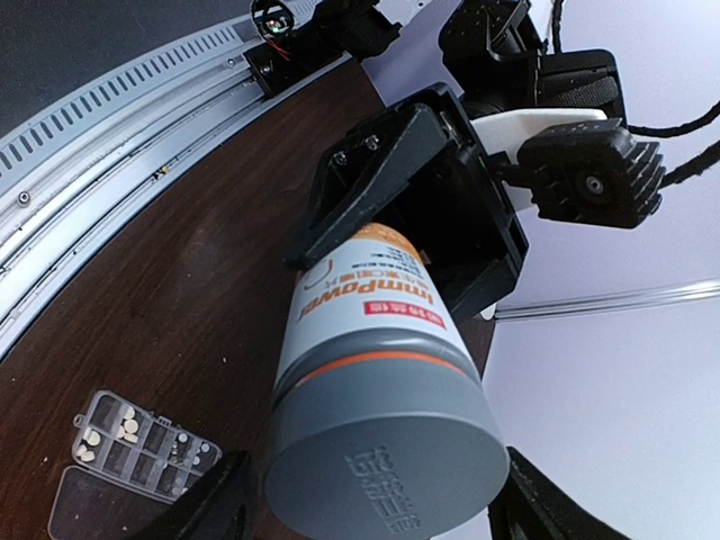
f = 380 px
Operator: Which is the more faraway one, the surface at (590, 62) or the surface at (617, 489)? Answer in a sentence.
Robot: Looking at the surface at (590, 62) and the surface at (617, 489), the one further back is the surface at (617, 489).
Operator: quick q: the surface at (267, 171) farther from cam than the surface at (428, 101)? Yes or no?
Robot: Yes.
Operator: Depth of the surface at (371, 396) from the viewer? Answer in a sentence.
Robot: The distance between the lens and the surface at (371, 396) is 6.6 cm.
Operator: Looking at this photo, is the surface at (538, 113) farther from the camera than the surface at (465, 217)? Yes or no?
Robot: No.
Operator: What is the true 3D distance from the surface at (267, 171) to the surface at (465, 217)? Answer in a sentence.
Robot: The 3D distance between the surface at (267, 171) and the surface at (465, 217) comes to 30.4 cm.
